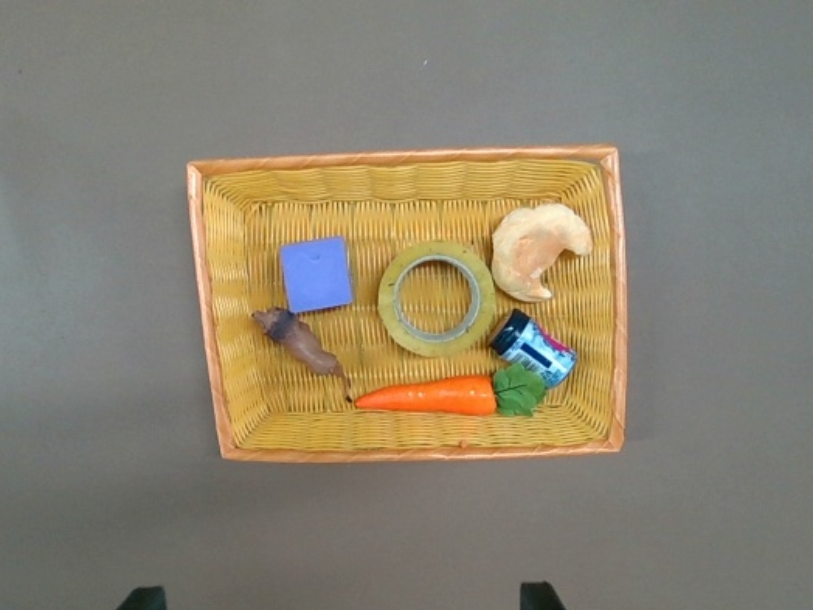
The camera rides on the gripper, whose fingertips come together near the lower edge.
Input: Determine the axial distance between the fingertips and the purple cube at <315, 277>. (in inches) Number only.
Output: 16.1
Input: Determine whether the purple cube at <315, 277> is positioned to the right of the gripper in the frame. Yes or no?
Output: no
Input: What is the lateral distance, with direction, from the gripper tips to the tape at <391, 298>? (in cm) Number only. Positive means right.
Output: +2.1
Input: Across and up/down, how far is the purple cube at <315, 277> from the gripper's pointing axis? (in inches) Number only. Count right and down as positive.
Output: [-2.0, -4.1]
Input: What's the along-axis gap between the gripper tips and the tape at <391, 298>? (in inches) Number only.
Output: 16.7
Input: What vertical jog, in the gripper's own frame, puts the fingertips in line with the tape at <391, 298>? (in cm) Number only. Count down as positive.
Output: -8.4
